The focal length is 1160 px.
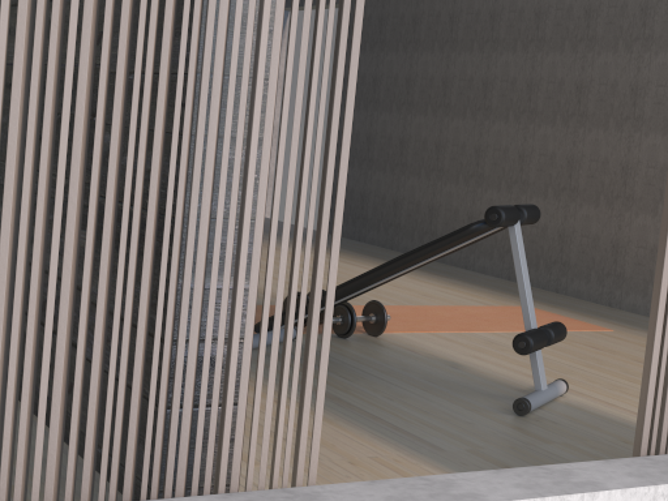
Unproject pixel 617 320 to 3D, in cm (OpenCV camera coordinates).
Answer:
(168, 41, 688)

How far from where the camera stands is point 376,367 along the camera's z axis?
4.84 m

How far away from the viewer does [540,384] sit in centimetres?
441

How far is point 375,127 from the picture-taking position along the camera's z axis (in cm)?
979

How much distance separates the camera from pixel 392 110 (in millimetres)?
9573

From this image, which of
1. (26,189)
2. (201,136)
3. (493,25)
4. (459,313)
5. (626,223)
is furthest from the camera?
(493,25)

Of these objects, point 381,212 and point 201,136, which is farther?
point 381,212

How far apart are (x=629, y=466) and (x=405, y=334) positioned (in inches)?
116

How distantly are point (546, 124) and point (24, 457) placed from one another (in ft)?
20.9

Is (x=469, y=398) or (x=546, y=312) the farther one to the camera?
(x=546, y=312)

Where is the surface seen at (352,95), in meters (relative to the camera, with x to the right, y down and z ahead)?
(0.04, -0.31, 2.29)

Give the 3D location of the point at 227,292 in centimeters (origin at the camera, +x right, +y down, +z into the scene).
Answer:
(-20, 8, 221)

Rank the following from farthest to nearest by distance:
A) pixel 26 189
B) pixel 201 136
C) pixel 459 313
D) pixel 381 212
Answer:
pixel 381 212 > pixel 459 313 > pixel 201 136 > pixel 26 189

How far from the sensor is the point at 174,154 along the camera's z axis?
6.94 feet

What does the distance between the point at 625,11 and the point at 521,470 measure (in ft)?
17.6

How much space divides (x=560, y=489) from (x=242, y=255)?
2.88 ft

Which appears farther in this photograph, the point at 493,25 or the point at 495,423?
the point at 493,25

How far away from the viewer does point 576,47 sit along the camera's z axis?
25.4 ft

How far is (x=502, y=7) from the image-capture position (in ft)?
27.5

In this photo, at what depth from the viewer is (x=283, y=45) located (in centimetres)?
1154

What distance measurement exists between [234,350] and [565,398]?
8.69 feet

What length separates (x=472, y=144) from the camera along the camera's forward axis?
865cm

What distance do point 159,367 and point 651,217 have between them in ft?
16.3
